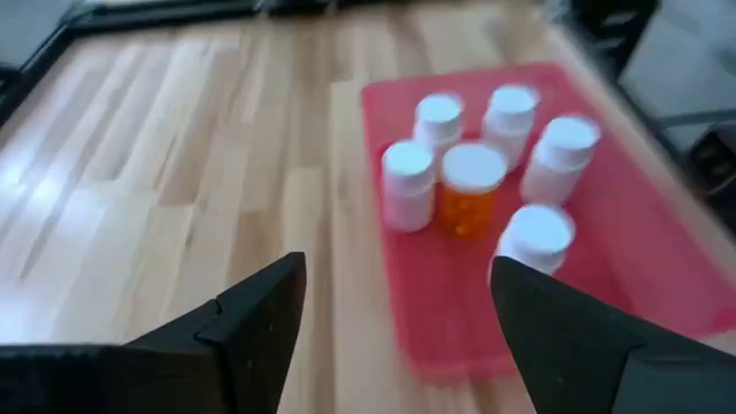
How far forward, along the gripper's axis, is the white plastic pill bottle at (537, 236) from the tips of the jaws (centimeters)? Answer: 10.8 centimeters
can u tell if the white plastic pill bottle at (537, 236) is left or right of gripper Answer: right
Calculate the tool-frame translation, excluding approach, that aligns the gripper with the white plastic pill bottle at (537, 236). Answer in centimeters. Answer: right: 8.9 centimeters; down: 3.5 centimeters
